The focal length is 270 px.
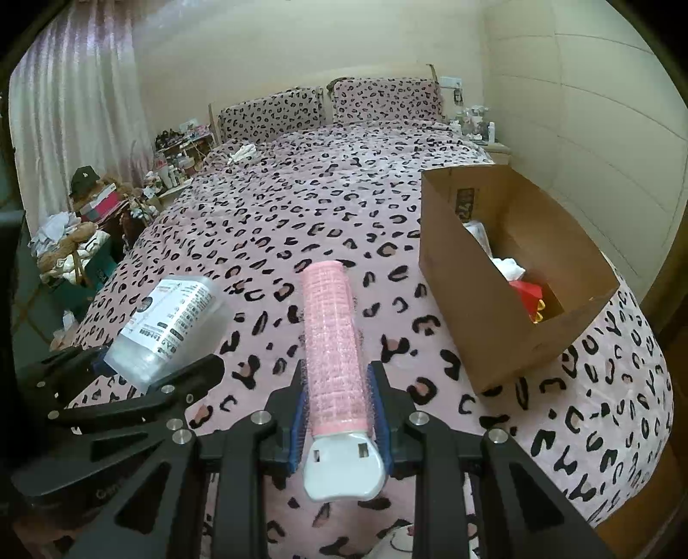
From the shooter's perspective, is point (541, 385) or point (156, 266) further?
point (156, 266)

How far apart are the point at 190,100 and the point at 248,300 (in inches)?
79.43

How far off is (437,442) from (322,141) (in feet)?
4.43

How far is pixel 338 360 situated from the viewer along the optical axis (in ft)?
0.31

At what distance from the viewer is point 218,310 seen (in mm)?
143

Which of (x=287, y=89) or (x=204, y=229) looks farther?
(x=287, y=89)

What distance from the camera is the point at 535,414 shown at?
0.23m

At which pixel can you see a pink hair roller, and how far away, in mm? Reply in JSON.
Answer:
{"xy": [333, 344], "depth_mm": 99}

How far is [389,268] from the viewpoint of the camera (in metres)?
0.41

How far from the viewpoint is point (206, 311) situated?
13.5 centimetres

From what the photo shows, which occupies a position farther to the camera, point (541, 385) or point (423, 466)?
point (541, 385)

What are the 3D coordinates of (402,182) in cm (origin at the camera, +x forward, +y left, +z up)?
(65.4, -17.3, 30.5)

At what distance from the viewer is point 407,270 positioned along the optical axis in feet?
1.33

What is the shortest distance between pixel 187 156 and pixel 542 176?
229.2cm

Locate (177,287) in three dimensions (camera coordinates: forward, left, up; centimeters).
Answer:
(13.8, 9.8, 0.5)

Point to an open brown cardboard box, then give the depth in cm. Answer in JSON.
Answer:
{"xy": [482, 310], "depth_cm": 22.5}

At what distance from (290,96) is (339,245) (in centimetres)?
149.9

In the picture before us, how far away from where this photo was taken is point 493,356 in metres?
0.22

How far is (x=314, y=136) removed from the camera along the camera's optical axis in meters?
1.24
